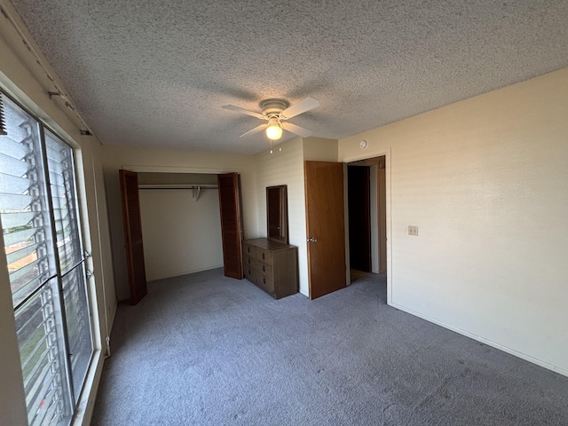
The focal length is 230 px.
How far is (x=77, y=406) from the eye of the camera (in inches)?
63.2

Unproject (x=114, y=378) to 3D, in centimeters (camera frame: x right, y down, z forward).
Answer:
(-145, 142, 201)

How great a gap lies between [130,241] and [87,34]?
9.18 feet

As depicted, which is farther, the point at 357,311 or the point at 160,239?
the point at 160,239

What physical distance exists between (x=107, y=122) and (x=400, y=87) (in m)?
2.96

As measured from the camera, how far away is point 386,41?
1.37 metres

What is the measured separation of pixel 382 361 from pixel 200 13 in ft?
9.24

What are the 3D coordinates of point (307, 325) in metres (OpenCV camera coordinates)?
(0.28, 1.32, 2.76)

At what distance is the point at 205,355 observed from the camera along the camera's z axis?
2289mm

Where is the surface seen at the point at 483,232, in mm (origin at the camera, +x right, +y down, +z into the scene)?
(1922, 193, 2262)

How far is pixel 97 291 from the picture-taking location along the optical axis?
7.41 feet

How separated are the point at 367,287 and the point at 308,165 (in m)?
2.20

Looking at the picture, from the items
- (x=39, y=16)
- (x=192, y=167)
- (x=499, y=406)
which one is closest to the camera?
(x=39, y=16)

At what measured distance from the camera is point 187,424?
1582 millimetres

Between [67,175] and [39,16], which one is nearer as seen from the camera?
[39,16]

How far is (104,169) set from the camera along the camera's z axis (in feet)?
11.5

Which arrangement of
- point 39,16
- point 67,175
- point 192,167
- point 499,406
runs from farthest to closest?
point 192,167
point 67,175
point 499,406
point 39,16

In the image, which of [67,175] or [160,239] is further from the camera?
[160,239]

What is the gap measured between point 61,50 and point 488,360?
3873 millimetres

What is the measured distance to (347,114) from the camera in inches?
101

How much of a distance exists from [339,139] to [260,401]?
340cm

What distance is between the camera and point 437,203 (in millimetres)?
2584

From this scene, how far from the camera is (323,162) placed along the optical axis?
11.4ft
